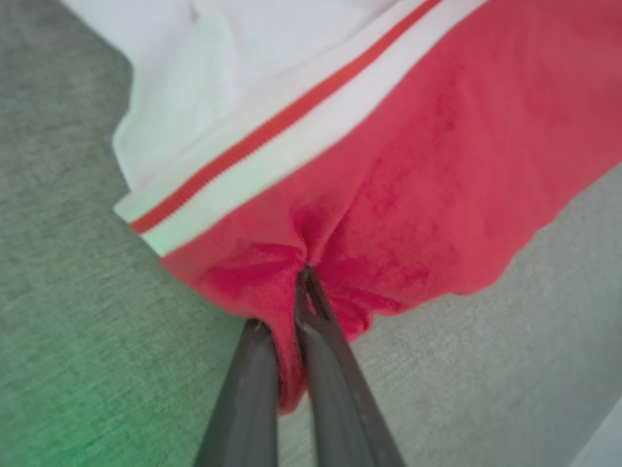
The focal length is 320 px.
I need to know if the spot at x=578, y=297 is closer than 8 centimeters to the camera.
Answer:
No
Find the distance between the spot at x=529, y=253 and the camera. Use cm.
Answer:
17.5
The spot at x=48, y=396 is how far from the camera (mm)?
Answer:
83
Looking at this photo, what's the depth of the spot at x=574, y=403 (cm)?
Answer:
20.5
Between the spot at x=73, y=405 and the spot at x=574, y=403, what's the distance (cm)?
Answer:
26.9
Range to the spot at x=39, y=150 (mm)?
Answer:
82
